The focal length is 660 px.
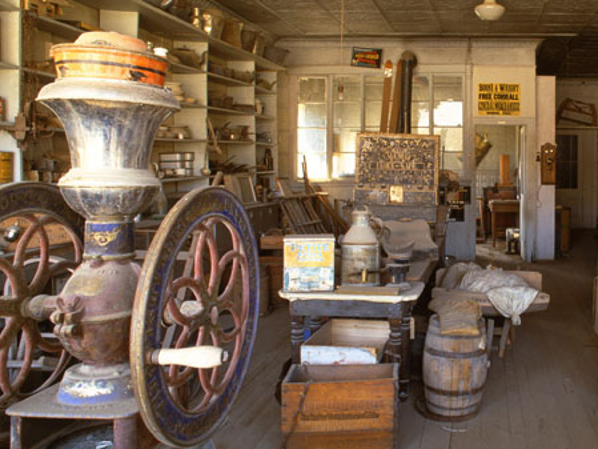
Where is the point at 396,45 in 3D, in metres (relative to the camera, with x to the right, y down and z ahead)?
(1.50, -2.76, 10.33)

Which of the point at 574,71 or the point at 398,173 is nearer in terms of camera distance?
the point at 398,173

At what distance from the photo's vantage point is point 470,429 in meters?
3.77

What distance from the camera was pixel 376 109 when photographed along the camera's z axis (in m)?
10.4

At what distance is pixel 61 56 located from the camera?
1867mm

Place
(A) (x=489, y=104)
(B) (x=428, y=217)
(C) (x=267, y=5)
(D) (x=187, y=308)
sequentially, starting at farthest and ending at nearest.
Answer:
(A) (x=489, y=104), (C) (x=267, y=5), (B) (x=428, y=217), (D) (x=187, y=308)

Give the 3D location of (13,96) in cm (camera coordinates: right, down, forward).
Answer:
(-187, -84, 431)

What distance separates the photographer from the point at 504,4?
325 inches

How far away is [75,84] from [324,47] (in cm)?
887

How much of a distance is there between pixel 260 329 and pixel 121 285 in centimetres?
416

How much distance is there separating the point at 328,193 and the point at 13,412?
8.32 meters

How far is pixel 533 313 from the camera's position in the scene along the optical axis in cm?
685

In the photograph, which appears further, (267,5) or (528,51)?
(528,51)

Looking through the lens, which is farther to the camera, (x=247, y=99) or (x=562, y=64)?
(x=562, y=64)

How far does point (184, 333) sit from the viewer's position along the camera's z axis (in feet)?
6.90

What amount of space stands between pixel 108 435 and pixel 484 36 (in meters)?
9.35

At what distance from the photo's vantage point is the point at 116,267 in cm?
203

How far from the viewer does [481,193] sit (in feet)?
52.2

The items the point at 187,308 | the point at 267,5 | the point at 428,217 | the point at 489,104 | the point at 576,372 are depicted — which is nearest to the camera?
the point at 187,308

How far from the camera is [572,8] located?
8.61m

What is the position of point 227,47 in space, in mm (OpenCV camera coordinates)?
(-852, -2095, 7831)

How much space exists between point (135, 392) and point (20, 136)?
308cm

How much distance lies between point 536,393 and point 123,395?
326 centimetres
